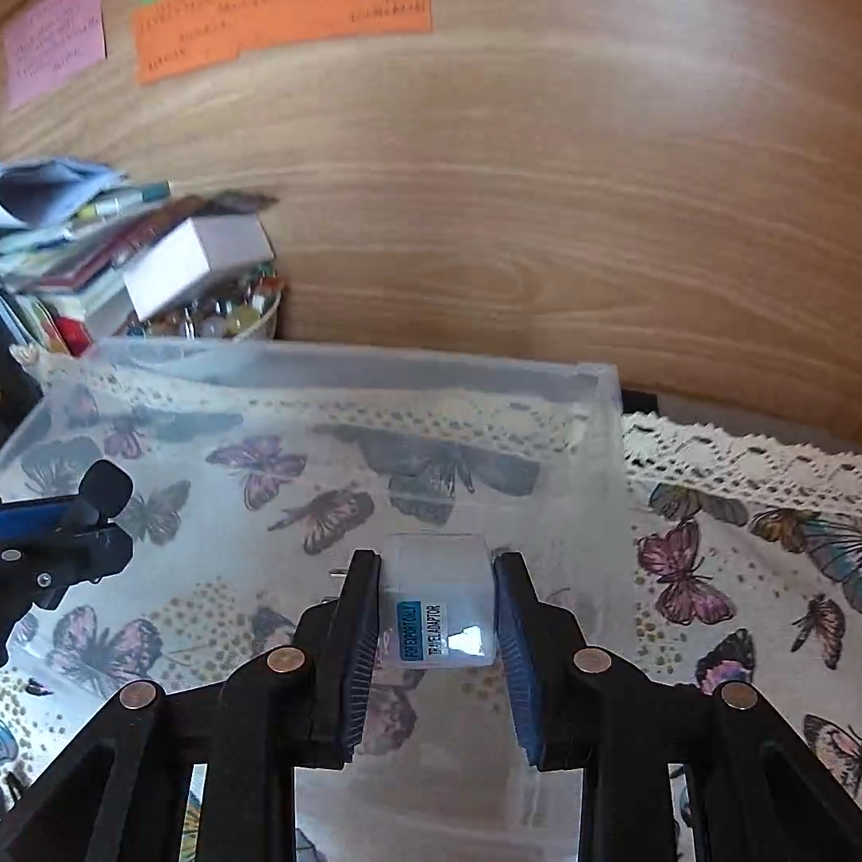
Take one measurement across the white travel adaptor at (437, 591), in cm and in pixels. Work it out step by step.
Physical span ~ 3.3 cm
Edge pixels: (437, 535), (439, 668)
Span in the image = sqrt((439 - 437)**2 + (668 - 535)**2) = 133 px
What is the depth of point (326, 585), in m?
0.201
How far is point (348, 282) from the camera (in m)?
0.309
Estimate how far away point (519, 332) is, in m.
0.303
